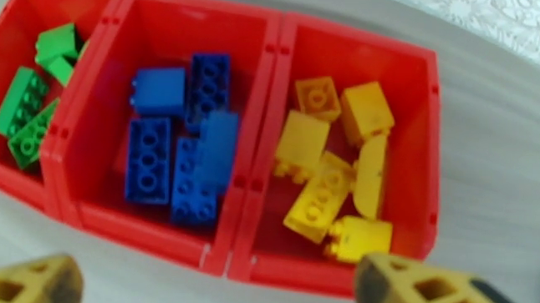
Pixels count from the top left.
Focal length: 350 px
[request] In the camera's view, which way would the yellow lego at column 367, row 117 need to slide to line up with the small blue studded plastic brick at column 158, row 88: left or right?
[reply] Left
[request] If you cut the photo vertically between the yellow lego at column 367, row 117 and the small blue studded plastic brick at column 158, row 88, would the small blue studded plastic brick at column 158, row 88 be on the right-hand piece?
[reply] No
